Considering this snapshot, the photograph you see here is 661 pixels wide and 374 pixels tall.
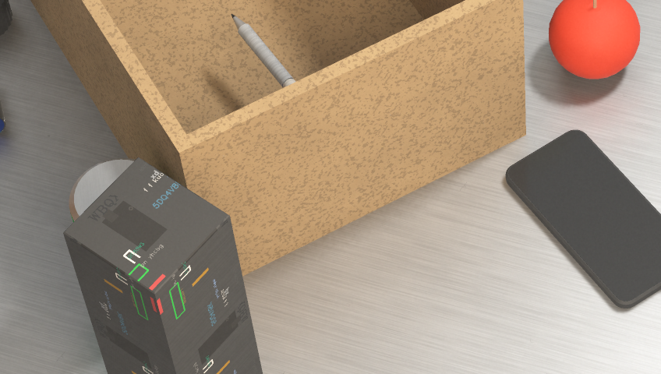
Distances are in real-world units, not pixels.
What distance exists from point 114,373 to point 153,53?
31.0cm

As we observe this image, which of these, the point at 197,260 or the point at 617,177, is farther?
the point at 617,177

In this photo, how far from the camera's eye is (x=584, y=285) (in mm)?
1640

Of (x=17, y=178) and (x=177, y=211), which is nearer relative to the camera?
(x=177, y=211)

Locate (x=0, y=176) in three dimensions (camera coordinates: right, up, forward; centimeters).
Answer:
(-24.4, 0.8, 173.5)

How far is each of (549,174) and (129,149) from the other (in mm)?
307

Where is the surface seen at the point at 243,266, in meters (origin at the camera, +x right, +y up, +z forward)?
(-0.061, -0.056, 1.658)

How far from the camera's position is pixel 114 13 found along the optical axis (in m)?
1.811

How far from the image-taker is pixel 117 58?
5.177 ft

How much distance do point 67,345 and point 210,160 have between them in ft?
0.637

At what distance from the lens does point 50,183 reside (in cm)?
172.7

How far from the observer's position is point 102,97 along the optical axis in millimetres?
1715

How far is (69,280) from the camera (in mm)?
1677

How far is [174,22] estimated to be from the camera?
1.801 metres

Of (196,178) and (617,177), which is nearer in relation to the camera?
(196,178)

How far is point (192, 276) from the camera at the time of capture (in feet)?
4.728

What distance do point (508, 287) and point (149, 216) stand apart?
314 mm

